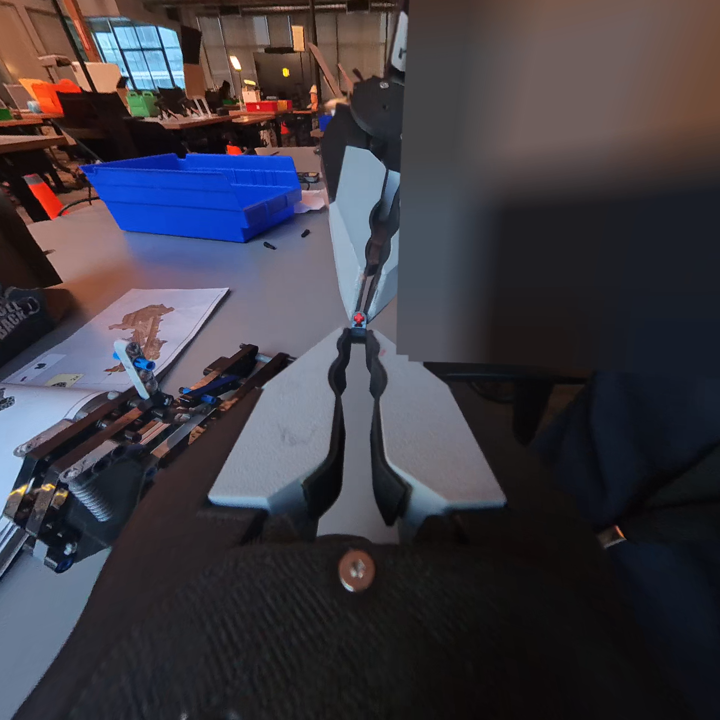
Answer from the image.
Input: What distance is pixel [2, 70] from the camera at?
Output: 425 cm
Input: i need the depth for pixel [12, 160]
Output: 148 cm
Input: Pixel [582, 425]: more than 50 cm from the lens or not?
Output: no
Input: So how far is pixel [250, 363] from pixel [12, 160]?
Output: 225 cm
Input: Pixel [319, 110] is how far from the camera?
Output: 246 cm
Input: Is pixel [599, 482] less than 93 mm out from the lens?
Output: no
